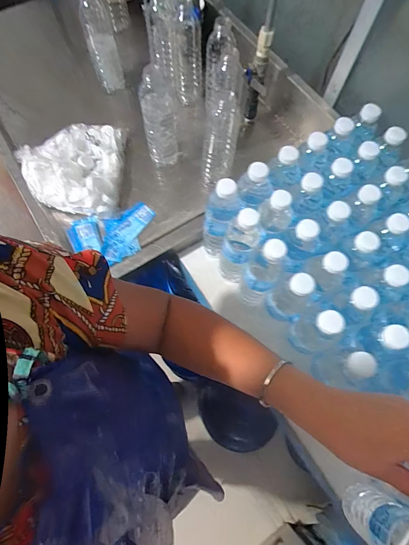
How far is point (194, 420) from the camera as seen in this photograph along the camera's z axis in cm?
128.1

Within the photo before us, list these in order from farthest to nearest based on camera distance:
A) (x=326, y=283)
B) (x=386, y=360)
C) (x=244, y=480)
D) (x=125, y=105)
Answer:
1. (x=244, y=480)
2. (x=125, y=105)
3. (x=326, y=283)
4. (x=386, y=360)

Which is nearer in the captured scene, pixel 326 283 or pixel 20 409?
pixel 20 409

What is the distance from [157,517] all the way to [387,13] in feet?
2.50

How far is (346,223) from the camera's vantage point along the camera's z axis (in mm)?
505

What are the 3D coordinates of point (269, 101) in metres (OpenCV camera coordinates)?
(0.154, -0.403, 0.740)

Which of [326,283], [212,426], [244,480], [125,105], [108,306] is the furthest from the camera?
[244,480]

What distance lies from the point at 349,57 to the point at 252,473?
52.36 inches

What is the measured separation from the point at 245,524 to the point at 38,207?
4.488 feet

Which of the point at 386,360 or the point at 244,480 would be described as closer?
the point at 386,360

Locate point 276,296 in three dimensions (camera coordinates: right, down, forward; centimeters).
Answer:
(11.8, 3.9, 51.6)

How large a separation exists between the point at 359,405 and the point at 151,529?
212mm

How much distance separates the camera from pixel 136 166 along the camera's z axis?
70.1cm

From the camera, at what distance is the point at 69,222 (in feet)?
2.18

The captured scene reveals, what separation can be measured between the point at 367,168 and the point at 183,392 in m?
1.11

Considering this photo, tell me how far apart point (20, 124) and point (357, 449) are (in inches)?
36.68

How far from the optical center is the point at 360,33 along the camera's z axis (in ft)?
1.79

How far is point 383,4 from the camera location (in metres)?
0.50

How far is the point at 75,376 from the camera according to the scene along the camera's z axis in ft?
0.82

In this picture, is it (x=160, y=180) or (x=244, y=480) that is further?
(x=244, y=480)

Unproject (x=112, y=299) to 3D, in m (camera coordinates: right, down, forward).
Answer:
(-0.089, 0.026, 0.306)

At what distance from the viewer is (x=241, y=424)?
93.3 cm

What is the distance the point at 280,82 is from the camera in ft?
2.28
